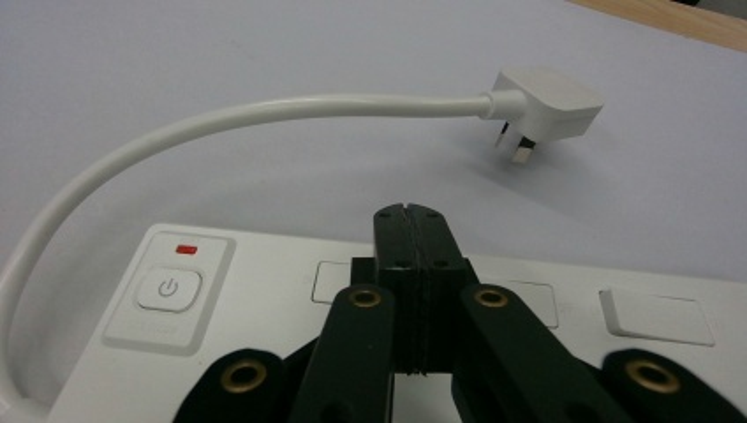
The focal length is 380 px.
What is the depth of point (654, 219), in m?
0.163
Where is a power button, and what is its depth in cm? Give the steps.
Position in the image: (170, 286)
Edges: (140, 289), (198, 289)
Apparent size = 198 - 140 = 58 px
Physical size ≈ 1.8 cm
Depth = focal length × physical size / apparent size = 380 × 1.8 / 58 = 11.8 cm
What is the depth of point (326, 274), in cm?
11.9
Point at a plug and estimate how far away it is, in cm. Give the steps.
Position in the image: (559, 111)
Edges: (494, 86), (569, 136)
Apparent size = √((569 - 494)² + (136 - 86)²) = 90 px
Physical size ≈ 3.7 cm
Depth = focal length × physical size / apparent size = 380 × 3.7 / 90 = 15.6 cm
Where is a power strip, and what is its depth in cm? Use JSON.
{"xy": [224, 291], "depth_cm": 11.6}
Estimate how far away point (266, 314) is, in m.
0.112
